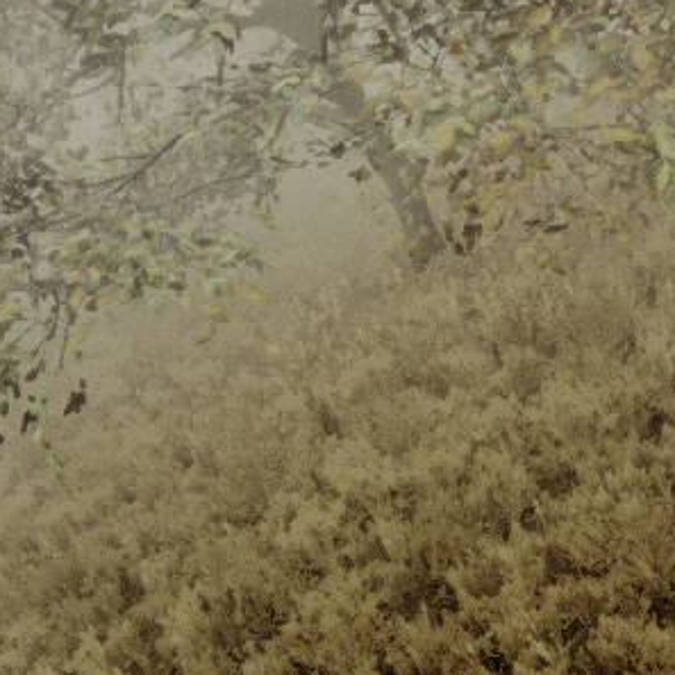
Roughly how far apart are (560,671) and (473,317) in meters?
4.56

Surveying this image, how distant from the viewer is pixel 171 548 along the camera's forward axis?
697 centimetres

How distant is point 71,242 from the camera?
6254 millimetres

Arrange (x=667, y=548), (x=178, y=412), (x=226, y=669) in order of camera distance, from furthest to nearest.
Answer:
(x=178, y=412), (x=226, y=669), (x=667, y=548)

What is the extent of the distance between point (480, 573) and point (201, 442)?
4.12 metres

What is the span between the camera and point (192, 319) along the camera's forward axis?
43.1 ft

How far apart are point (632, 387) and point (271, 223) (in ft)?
10.3

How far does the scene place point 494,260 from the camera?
8.65 metres

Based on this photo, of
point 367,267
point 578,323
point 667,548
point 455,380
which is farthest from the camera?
point 367,267

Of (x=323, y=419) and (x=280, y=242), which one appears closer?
(x=323, y=419)

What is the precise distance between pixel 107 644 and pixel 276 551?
63.3 inches

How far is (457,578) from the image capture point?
206 inches

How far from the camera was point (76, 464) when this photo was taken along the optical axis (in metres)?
9.28

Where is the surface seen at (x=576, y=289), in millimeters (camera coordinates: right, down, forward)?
(2258, -488, 7659)

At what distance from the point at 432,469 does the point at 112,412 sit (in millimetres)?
6611

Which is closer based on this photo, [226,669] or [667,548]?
[667,548]

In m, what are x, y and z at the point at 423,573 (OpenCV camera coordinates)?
(0.58, 1.71, 5.58)

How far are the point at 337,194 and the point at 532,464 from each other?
1117 cm

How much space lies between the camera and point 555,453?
20.2 feet

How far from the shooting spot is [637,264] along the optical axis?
8.21 meters

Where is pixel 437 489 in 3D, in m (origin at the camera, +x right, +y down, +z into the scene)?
(0.74, 1.20, 6.11)

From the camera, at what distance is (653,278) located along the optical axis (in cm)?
842
